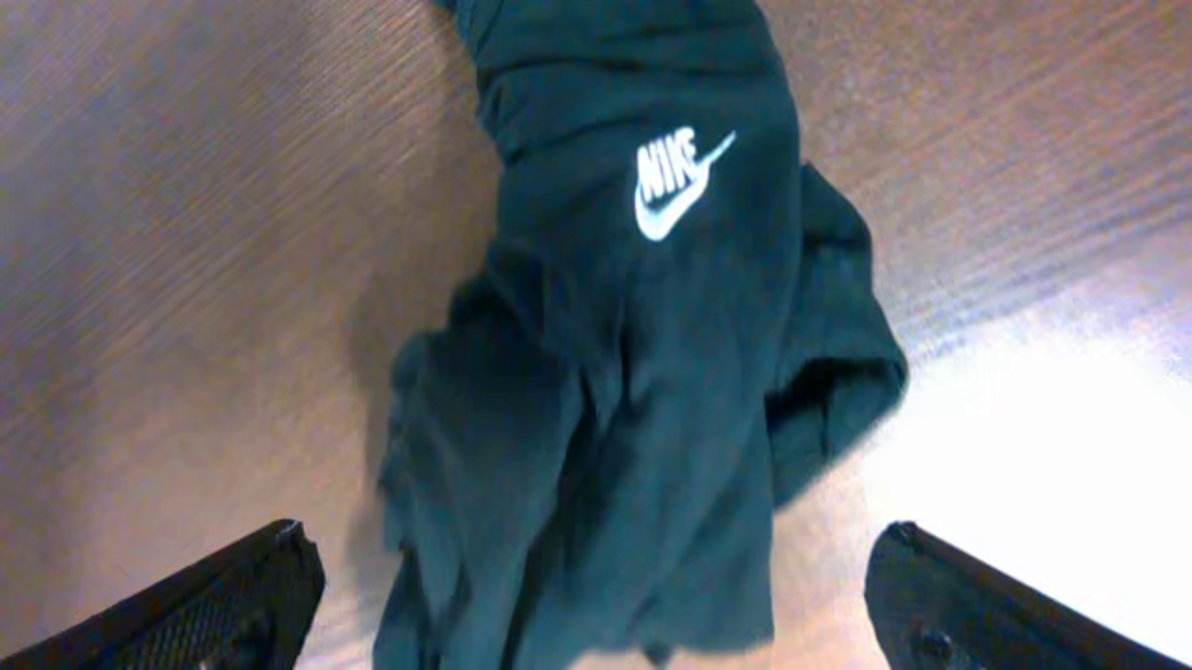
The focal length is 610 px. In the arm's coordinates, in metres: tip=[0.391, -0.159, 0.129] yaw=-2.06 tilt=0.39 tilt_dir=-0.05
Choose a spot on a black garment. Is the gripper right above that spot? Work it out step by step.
Black garment: at (663, 363)
Spot straight below the gripper: (639, 436)
Gap right in the image: about 0.007 m
Gap up in the image: about 0.021 m
Image right, in the arm's axes = (cos(yaw), sin(yaw)) = (cos(-2.06), sin(-2.06)) = (-0.470, -0.883)
Image up, in the arm's axes = (-sin(yaw), cos(yaw)) = (0.883, -0.470)
Move = gap right * image right + gap up * image up = 0.007 * (-0.470, -0.883) + 0.021 * (0.883, -0.470) = (0.015, -0.016) m
Goal = tip + move = (0.391, -0.159) + (0.015, -0.016) = (0.406, -0.175) m
Length of the move = sqrt(0.015^2 + (-0.016)^2) = 0.022 m
Lined up (within 0.02 m)? 0.022 >= 0.02, so no
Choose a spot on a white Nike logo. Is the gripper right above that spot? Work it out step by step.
White Nike logo: at (667, 166)
Spot straight below the gripper: (639, 436)
Gap right in the image: about 0.006 m
Gap up in the image: about 0.076 m
Image right, in the arm's axes = (cos(yaw), sin(yaw)) = (cos(-2.06), sin(-2.06)) = (-0.470, -0.883)
Image up, in the arm's axes = (-sin(yaw), cos(yaw)) = (0.883, -0.470)
Move = gap right * image right + gap up * image up = 0.006 * (-0.470, -0.883) + 0.076 * (0.883, -0.470) = (0.064, -0.041) m
Goal = tip + move = (0.391, -0.159) + (0.064, -0.041) = (0.455, -0.200) m
Length of the move = sqrt(0.064^2 + (-0.041)^2) = 0.076 m
Lined up (within 0.02 m)? 0.076 >= 0.02, so no
